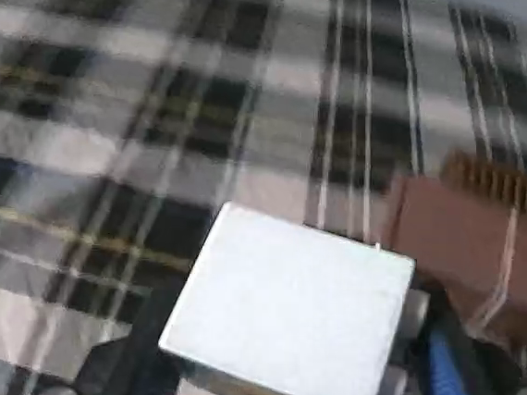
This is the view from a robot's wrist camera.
(1) Tell me whether the brown box @ 490,271 is left or right of the small white box @ 291,314 in the image.
Solution: right
(2) Hey, quick question: would the small white box @ 291,314 be narrow enough for the gripper if the fingers open to 8.2 cm? Answer yes or no.
Solution: yes
(3) Look at the small white box @ 291,314. Is the brown box @ 490,271 farther from the camera than that, or closer?
Solution: farther
